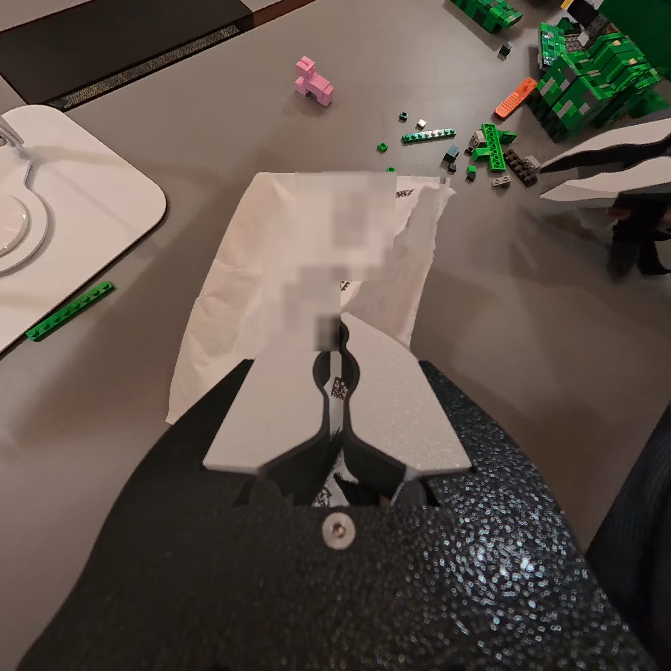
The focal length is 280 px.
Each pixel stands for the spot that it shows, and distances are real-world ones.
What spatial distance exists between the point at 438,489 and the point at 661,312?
0.395 metres

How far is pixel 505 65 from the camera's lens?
360 millimetres

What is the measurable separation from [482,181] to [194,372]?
1.123 feet

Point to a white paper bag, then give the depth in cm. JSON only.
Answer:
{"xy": [250, 276], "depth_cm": 19.1}

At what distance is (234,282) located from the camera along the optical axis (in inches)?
7.78

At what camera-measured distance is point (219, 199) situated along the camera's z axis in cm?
25.8

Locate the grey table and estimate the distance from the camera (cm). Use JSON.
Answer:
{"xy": [508, 363], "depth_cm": 25.4}

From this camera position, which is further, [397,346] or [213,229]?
[213,229]

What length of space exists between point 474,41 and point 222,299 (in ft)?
1.542

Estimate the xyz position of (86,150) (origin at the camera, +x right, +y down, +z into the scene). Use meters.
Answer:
(-0.220, -0.163, 0.249)

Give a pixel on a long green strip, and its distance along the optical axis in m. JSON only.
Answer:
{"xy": [71, 311], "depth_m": 0.213}

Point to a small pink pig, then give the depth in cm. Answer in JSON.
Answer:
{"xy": [313, 83], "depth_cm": 28.9}

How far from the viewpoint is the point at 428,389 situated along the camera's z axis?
0.084 metres

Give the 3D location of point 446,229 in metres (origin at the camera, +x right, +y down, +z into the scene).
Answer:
(0.112, -0.107, 0.283)

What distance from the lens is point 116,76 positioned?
27.9cm

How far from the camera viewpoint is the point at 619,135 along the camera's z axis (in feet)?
0.831

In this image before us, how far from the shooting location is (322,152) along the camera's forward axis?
0.943 ft

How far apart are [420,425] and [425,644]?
0.041 metres

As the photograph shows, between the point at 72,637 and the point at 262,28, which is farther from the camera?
the point at 262,28

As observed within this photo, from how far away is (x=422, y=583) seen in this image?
0.044m

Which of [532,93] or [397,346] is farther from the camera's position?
[532,93]
